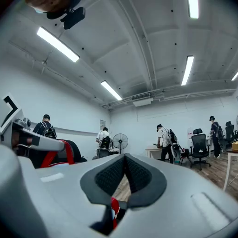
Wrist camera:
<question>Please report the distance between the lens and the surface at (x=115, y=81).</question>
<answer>It's 2.835 meters away.</answer>
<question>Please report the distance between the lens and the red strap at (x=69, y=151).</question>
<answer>It's 0.171 meters away.</answer>
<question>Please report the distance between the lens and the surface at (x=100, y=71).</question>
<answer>It's 2.251 meters away.</answer>
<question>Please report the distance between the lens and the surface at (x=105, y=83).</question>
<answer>It's 2.090 meters away.</answer>
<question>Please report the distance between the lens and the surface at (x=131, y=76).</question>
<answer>It's 2.552 meters away.</answer>
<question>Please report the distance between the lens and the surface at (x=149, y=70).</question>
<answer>It's 2.266 meters away.</answer>
